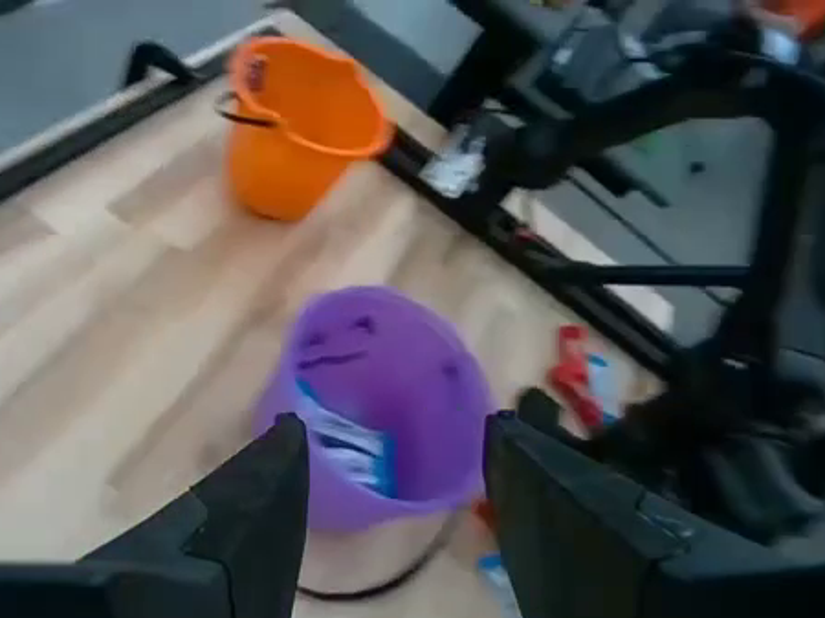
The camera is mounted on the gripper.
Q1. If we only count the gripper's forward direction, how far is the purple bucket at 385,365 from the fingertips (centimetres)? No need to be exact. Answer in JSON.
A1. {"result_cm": 39}

